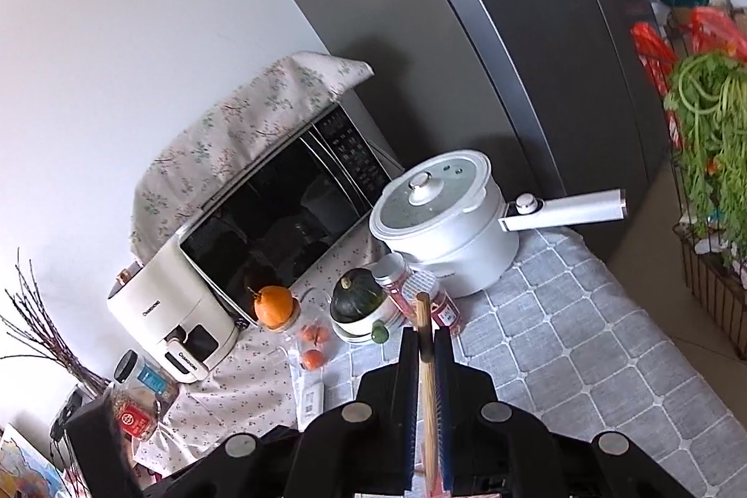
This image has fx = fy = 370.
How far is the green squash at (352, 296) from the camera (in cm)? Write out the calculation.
True size ≈ 8.6 cm
Edges: (339, 279), (367, 315)
Size in pixels = √((367 - 339)² + (315 - 279)²) = 46 px
Depth = focal length · true size / size in pixels = 370 · 8.6 / 46 = 69.2 cm
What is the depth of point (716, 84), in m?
0.27
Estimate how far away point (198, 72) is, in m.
0.80
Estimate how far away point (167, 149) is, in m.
0.56
